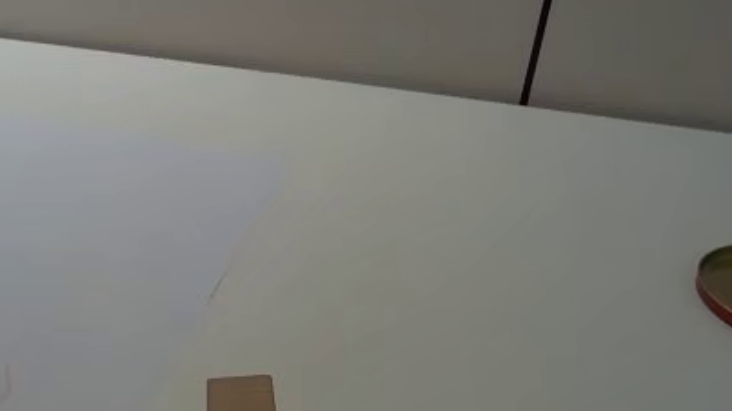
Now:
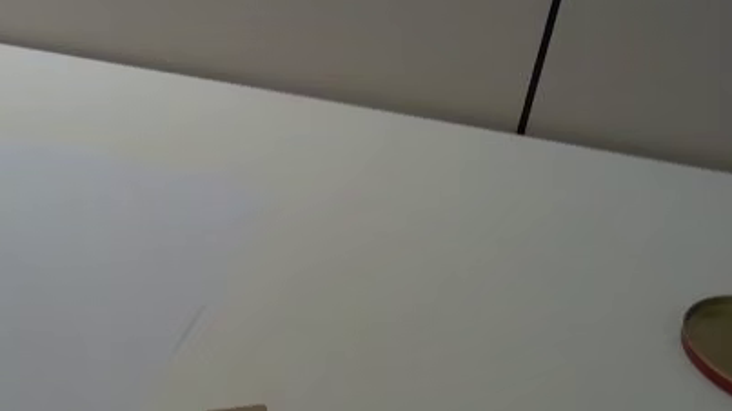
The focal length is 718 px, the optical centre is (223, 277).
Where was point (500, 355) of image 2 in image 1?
[521, 305]
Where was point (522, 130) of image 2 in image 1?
[525, 100]
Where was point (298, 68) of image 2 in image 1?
[302, 49]
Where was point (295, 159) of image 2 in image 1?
[305, 134]
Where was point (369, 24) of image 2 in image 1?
[371, 3]
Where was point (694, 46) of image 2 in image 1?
[690, 10]
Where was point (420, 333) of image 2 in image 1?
[441, 288]
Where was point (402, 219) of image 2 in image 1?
[414, 185]
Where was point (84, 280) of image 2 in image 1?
[107, 251]
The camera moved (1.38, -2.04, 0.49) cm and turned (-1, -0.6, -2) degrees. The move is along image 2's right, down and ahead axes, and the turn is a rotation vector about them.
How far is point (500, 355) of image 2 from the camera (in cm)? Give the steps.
Same point in image 1: (521, 305)
Lens distortion: small
Corrected for the turn = (521, 305) rotated by (1, 0.6, 2) degrees = (529, 303)
Parallax in y = 303 − 355 = -52 px
Pixels from centre = 303 − 277 = 26 px
Depth = (focal length × move down − pixels from centre × move ahead) ÷ parallax = (718 × (-2.04) − 26 × 0.49) ÷ (-52) = (-1464.72 − 12.74) ÷ (-52) = -1477.46 ÷ (-52) = 28.4 cm
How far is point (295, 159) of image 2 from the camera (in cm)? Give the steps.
Same point in image 1: (305, 134)
Lens distortion: small
Corrected for the turn = (305, 134) rotated by (1, 0.6, 2) degrees = (318, 124)
Parallax in y = 124 − 159 = -35 px
Pixels from centre = 124 − 277 = -153 px
Depth = (focal length × move down − pixels from centre × move ahead) ÷ parallax = (718 × (-2.04) − (-153) × 0.49) ÷ (-35) = (-1464.72 − (-74.97)) ÷ (-35) = -1389.75 ÷ (-35) = 39.7 cm
